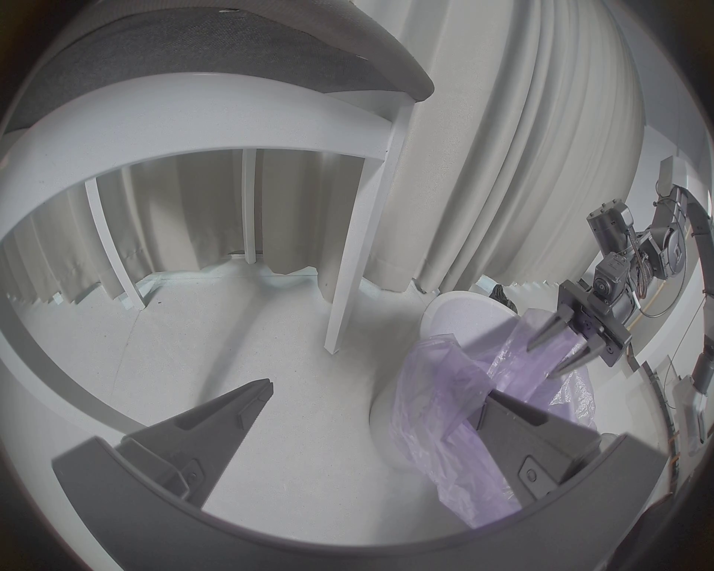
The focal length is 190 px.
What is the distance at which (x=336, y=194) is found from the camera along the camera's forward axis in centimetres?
34.8

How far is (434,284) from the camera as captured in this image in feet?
1.939

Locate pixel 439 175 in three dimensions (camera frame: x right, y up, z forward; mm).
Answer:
(180, 243, 367)

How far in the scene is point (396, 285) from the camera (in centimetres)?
57.2

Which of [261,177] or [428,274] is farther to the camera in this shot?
[428,274]

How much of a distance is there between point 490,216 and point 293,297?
54.4cm

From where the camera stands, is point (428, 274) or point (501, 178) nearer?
point (501, 178)

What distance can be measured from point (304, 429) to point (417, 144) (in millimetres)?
587

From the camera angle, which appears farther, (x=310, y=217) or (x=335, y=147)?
(x=310, y=217)

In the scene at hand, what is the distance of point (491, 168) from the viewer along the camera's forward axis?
1.140ft

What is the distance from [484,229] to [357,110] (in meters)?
0.462

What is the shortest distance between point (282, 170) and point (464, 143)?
15.15 inches

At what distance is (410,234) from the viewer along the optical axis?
46.5 centimetres

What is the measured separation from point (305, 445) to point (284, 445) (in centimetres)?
3.5

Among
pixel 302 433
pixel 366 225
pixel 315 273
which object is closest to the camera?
pixel 366 225

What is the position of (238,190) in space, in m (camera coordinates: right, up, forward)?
(-0.297, 0.240, 0.403)

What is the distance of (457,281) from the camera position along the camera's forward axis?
0.560m

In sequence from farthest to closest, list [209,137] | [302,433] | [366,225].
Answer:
[302,433], [366,225], [209,137]

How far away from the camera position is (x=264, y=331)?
390 mm

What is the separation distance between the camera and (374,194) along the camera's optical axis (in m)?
0.190

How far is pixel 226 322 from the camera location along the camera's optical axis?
378 mm

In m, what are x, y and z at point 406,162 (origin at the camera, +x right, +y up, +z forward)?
(0.108, 0.274, 0.374)

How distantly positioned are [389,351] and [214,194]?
563 millimetres
